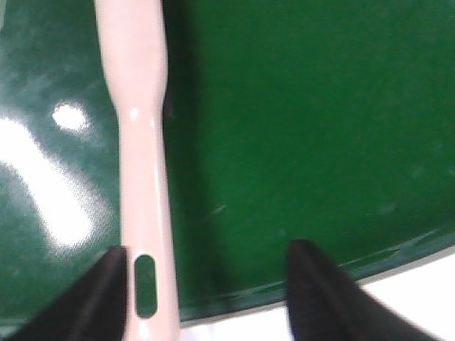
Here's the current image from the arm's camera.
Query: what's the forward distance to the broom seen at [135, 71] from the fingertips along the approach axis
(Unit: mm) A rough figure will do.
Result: roughly 166 millimeters
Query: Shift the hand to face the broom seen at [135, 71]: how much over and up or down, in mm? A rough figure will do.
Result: left 38 millimeters, up 21 millimeters
